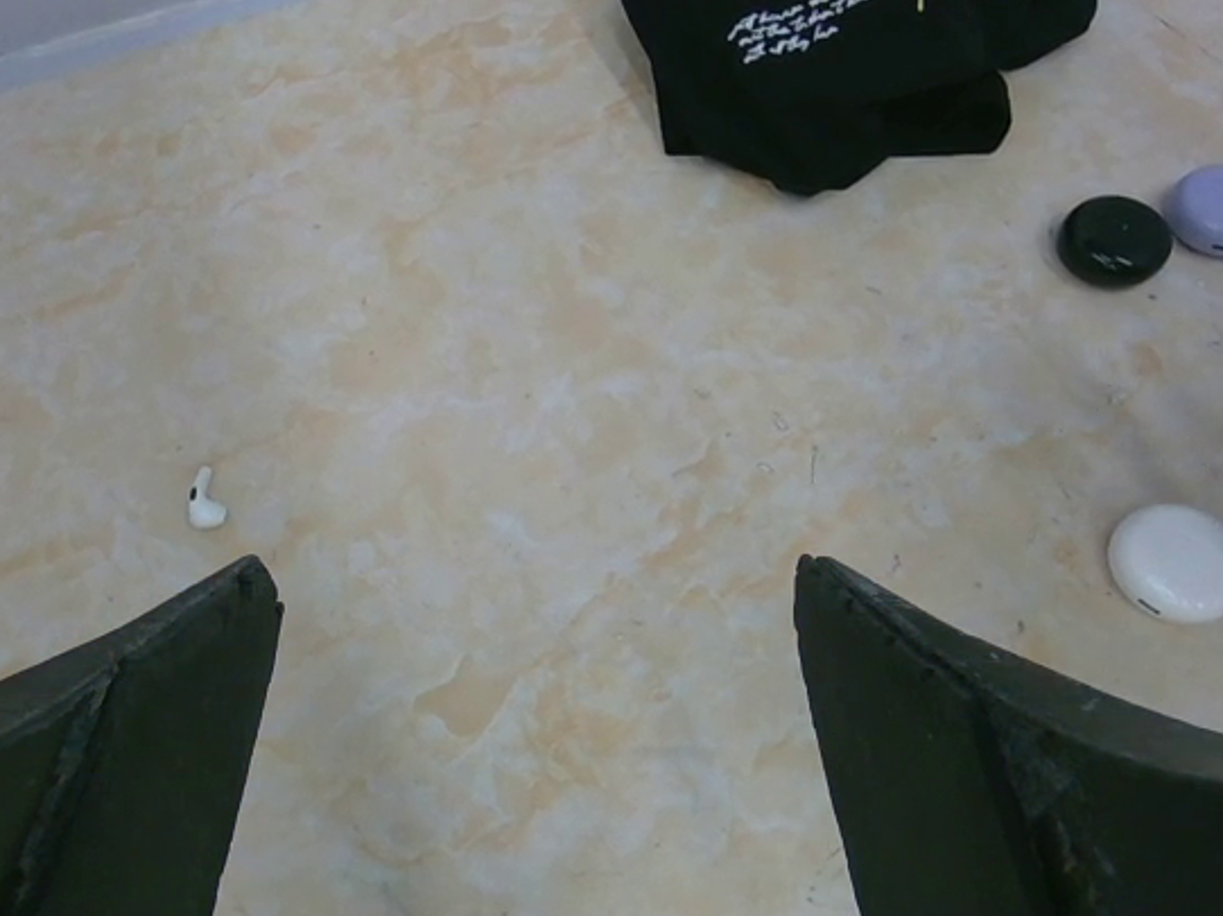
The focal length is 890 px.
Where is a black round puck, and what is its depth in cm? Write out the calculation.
Location: (1113, 240)
Endpoints: (1078, 206), (1148, 277)
Size in pixels = √((1148 − 1078)² + (277 − 206)²) = 100 px
Physical size ≈ 4.7 cm
Depth = focal length × physical size ÷ size in pixels = 890 × 4.7 ÷ 100 = 41.8 cm
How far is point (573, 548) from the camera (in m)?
0.388
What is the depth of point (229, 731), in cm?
12.5
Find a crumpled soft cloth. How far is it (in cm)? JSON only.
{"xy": [860, 59], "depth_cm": 42.2}
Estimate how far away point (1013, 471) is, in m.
0.389
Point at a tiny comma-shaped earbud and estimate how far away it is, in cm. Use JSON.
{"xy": [206, 503], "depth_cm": 40.0}
